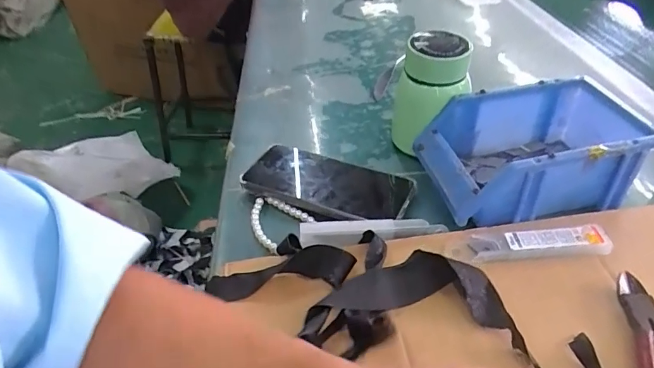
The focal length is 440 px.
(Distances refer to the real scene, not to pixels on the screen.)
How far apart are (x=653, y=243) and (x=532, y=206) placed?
0.092 meters

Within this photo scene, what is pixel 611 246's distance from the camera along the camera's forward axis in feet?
1.154

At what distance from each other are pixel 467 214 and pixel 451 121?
0.114 m

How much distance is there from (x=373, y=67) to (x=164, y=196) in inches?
46.46

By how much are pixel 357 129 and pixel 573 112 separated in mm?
239

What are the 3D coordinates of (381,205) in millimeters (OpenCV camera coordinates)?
(51, 20, 415)

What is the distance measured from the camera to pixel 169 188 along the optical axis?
1.618m

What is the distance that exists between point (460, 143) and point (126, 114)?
2.132m

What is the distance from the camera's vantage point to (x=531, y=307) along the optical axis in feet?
1.055

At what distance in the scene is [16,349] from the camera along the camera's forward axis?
19.8cm

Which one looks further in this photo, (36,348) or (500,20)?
(500,20)

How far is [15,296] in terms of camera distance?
0.193m

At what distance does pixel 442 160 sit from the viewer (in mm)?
419

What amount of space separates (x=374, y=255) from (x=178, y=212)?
1415mm

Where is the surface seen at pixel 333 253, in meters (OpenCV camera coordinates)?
(0.005, 0.054, 0.345)

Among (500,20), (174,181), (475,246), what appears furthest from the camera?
(174,181)

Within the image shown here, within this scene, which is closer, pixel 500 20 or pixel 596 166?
pixel 596 166

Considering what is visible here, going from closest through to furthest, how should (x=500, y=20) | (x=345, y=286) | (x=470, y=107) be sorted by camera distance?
(x=345, y=286) < (x=470, y=107) < (x=500, y=20)

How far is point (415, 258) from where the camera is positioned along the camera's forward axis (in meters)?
0.331

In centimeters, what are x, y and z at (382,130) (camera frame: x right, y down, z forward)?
(6.9, -6.5, 54.4)

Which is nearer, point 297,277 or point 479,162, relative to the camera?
point 297,277

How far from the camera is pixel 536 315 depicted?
316mm

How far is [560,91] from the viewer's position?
45.4 cm
